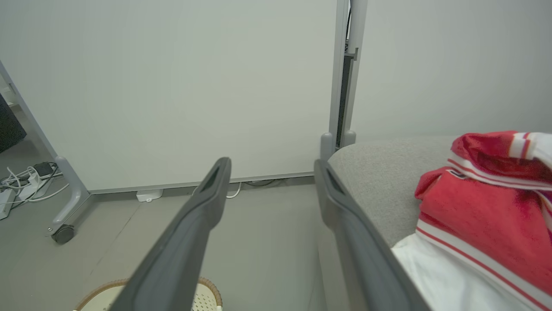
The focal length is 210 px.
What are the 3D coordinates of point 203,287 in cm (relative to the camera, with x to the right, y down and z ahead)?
(-14.0, 26.3, 41.1)

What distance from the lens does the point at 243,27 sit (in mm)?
542

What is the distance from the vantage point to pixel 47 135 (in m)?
0.669

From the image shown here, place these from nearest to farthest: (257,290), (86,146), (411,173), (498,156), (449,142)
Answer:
(498,156) → (411,173) → (449,142) → (257,290) → (86,146)

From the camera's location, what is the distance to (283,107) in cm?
66.1

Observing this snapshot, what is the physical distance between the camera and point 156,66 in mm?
579

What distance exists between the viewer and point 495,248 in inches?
6.59

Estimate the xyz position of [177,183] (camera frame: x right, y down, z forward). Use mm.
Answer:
(-371, 111, 801)

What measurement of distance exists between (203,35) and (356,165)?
1.639 ft

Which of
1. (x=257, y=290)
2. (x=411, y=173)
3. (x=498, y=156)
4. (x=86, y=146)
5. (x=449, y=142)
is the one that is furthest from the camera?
(x=86, y=146)

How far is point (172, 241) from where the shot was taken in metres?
0.063

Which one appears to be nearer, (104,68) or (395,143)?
(395,143)

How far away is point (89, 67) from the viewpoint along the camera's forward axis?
1.861 feet

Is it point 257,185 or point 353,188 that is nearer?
point 353,188

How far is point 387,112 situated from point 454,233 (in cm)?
56.5

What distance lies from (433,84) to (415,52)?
0.409 feet

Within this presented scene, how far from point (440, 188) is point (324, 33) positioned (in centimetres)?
49.9

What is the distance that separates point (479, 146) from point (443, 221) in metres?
0.082

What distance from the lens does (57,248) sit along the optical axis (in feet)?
2.207

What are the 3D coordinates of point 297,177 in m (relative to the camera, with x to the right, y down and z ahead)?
(0.089, 0.090, 0.819)

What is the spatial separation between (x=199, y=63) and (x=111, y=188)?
2.005 feet

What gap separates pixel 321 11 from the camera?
20.85 inches

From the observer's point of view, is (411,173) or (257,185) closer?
(411,173)
